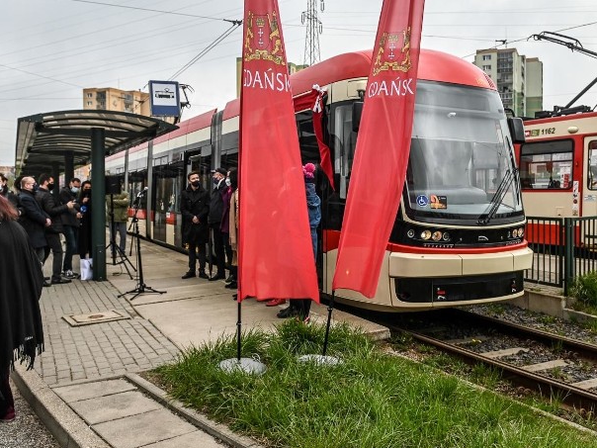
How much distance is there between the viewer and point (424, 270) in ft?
22.1

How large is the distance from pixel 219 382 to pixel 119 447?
97 cm

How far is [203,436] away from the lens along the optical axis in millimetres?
4154

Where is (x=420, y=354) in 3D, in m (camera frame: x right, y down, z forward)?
(1.38, 1.47, 6.77)

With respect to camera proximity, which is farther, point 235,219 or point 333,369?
point 235,219

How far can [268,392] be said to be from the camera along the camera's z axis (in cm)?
449

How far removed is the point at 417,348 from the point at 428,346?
0.49 ft

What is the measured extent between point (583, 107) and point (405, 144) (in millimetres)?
10955

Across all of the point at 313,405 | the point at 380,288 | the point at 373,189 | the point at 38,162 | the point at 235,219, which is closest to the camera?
the point at 313,405

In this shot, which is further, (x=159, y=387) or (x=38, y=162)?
(x=38, y=162)

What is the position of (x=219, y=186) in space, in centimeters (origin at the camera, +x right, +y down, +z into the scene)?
(-132, -64, 1026)

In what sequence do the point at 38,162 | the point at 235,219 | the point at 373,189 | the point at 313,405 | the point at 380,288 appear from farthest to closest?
the point at 38,162
the point at 235,219
the point at 380,288
the point at 373,189
the point at 313,405

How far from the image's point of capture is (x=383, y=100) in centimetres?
507

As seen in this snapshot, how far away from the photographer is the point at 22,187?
1001 cm

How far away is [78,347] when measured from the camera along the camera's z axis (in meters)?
6.63

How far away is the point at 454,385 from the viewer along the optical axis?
4724 millimetres

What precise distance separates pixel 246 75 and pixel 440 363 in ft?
11.9

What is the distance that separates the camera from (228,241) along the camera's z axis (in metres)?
10.5

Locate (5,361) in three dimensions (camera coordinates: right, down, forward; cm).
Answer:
(-218, 102, 468)

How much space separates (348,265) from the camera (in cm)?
525

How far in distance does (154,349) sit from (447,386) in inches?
125

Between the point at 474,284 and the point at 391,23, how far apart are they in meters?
3.43

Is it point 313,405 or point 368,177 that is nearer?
point 313,405
